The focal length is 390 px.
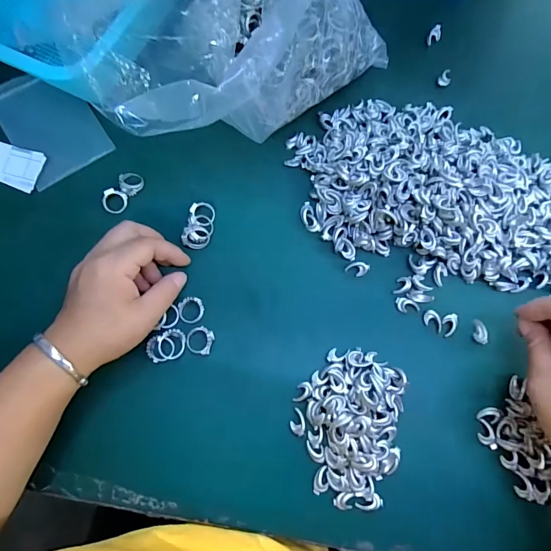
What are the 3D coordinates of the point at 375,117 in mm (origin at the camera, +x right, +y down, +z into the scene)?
(95, -151, 375)

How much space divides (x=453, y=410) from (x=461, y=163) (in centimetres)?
20.8

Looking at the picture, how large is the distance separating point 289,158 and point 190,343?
0.192 meters

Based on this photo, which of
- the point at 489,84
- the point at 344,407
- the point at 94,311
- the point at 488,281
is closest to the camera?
the point at 94,311

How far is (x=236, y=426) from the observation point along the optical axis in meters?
0.319

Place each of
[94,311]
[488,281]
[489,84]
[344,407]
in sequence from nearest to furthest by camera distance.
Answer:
1. [94,311]
2. [344,407]
3. [488,281]
4. [489,84]

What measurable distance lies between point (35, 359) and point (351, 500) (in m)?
0.256

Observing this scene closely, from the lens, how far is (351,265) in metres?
0.344

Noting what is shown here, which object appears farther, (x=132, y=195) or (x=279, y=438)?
(x=132, y=195)

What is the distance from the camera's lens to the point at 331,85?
35.7 cm

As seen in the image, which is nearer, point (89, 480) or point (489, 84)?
point (89, 480)

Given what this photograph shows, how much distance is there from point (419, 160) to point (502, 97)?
0.144m

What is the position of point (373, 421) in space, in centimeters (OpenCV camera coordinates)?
(7.5, 11.2, 30.3)

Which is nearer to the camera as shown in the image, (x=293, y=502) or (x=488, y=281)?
(x=293, y=502)

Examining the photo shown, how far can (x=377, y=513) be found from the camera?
297 mm

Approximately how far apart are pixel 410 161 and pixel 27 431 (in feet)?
1.179

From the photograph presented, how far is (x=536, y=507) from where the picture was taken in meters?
0.300

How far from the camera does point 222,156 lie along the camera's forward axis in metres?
0.376

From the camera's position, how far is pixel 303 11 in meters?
0.334

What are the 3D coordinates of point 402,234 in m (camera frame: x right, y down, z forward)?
(0.109, -0.035, 0.338)

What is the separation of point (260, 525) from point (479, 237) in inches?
11.41

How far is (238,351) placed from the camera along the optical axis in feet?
1.096

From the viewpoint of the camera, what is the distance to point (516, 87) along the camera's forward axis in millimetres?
404
